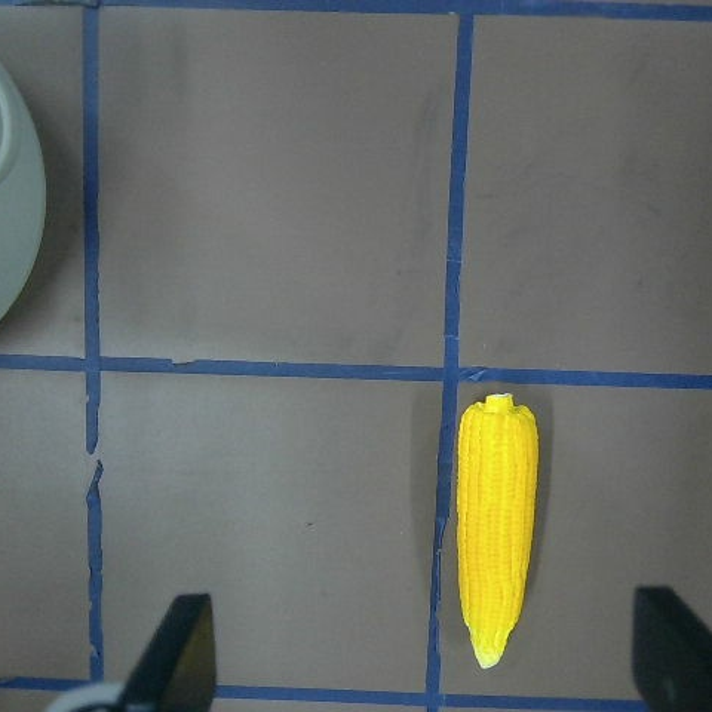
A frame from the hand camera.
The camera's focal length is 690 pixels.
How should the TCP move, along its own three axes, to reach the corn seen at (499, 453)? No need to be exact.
Right 0.07 m, down 0.03 m, forward 0.26 m.
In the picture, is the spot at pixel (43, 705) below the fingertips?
Yep.
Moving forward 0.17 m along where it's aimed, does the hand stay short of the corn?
Yep.
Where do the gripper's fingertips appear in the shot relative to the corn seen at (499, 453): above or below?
Below.
